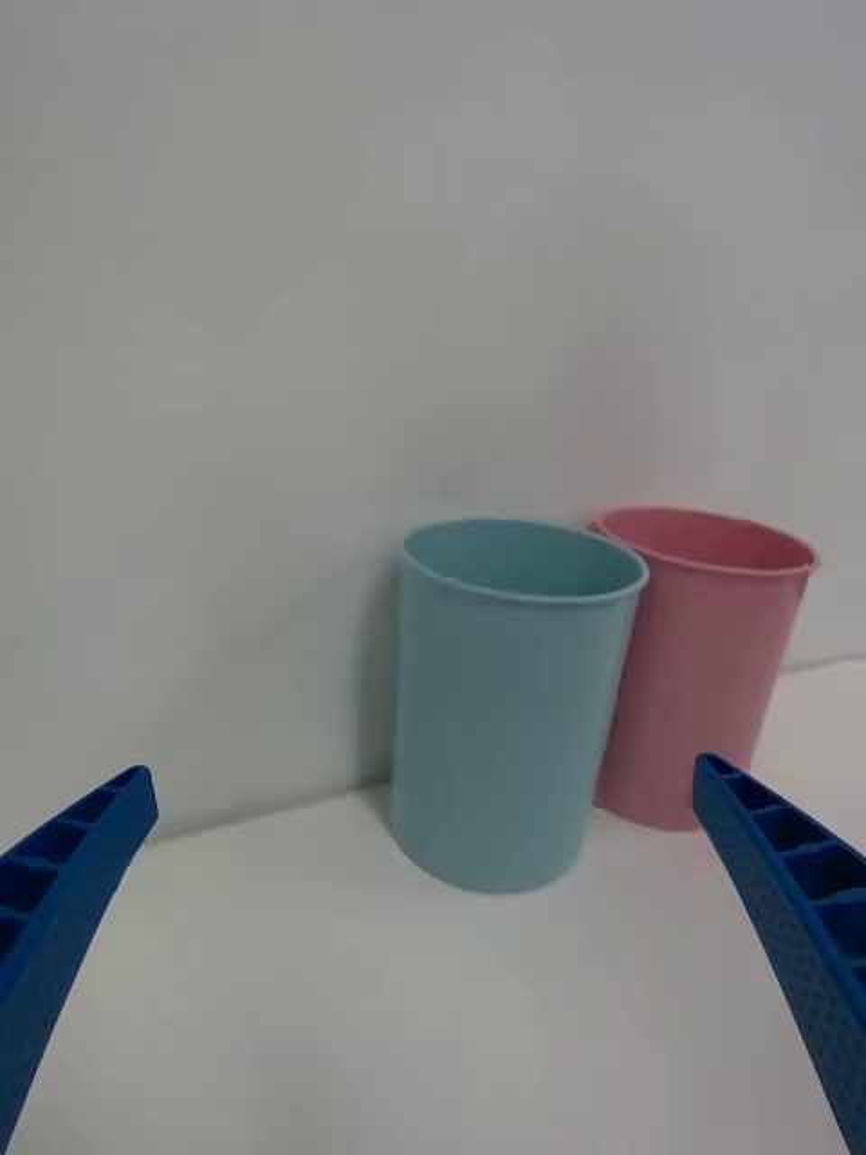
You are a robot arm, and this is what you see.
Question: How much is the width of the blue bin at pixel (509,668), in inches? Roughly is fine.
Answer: The breadth of the blue bin at pixel (509,668) is about 6 inches.

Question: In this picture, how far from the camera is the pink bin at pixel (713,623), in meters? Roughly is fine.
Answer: The distance from the camera to the pink bin at pixel (713,623) is 0.49 meters.

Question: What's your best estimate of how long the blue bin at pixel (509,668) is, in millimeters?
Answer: The real-world length of the blue bin at pixel (509,668) comes to approximately 265 millimeters.

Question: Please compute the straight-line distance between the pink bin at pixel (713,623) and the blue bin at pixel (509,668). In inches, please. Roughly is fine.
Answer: Measured in 3D, the distance from the pink bin at pixel (713,623) to the blue bin at pixel (509,668) is 6 inches.

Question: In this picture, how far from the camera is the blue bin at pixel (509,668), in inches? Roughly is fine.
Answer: The z-distance from the camera to the blue bin at pixel (509,668) is 17 inches.

